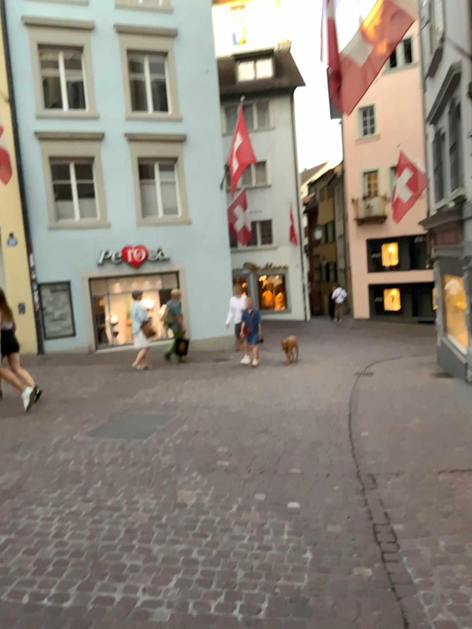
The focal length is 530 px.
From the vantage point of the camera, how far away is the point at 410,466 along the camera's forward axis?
401cm

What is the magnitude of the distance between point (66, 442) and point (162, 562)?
2365 mm

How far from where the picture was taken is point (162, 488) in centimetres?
363

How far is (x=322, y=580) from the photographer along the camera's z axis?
2.53 meters

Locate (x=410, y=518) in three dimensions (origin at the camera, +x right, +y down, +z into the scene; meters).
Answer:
(1.05, 1.26, 3.15)

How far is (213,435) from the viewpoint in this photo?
4941mm

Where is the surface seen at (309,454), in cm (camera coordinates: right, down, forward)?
(62, 122, 438)

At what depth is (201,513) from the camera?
3244 millimetres

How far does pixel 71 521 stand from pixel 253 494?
1172 mm

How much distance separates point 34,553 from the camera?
2758 mm

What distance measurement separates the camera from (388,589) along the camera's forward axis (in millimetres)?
2439

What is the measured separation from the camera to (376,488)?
363 centimetres

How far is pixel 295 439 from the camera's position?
15.7ft

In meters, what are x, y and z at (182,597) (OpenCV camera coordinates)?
(-0.24, 1.31, 2.39)
